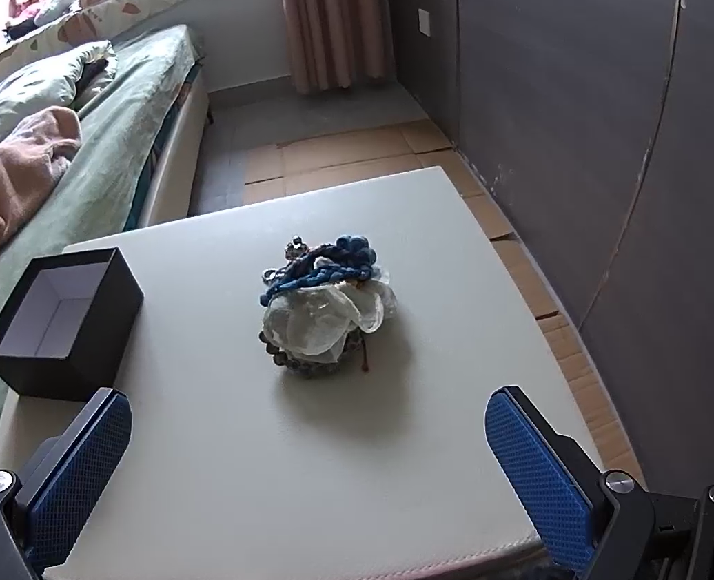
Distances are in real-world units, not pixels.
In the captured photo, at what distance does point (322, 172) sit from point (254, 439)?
43.81 inches

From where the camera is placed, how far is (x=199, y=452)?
9.70 inches

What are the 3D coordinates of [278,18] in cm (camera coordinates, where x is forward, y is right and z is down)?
(146.0, -29.2, -110.7)

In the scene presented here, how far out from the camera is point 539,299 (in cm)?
86.0

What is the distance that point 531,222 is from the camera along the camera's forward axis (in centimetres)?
91.7

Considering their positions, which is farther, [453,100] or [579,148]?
[453,100]

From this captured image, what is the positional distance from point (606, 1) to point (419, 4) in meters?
0.935

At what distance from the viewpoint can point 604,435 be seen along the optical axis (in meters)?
0.639

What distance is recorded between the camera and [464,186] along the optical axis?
1.151 m

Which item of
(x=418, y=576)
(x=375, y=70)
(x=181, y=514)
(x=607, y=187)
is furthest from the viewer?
(x=375, y=70)

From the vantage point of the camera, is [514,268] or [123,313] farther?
[514,268]

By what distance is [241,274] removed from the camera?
1.172 feet

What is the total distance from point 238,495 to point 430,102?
1.464m

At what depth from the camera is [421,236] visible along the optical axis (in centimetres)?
36.5

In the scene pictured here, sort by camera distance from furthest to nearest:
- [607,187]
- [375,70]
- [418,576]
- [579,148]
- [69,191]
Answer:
1. [375,70]
2. [579,148]
3. [607,187]
4. [69,191]
5. [418,576]

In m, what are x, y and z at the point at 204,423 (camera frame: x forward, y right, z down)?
(0.262, -0.100, 0.091)

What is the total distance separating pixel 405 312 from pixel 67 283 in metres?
0.304

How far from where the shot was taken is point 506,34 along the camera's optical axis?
0.769 metres

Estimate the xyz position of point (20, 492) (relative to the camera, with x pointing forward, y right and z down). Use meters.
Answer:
(0.056, -0.063, 0.041)

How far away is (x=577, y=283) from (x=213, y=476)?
763mm

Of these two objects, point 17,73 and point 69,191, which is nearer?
point 69,191

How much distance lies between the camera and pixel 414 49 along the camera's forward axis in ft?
4.588

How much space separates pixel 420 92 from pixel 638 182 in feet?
3.675
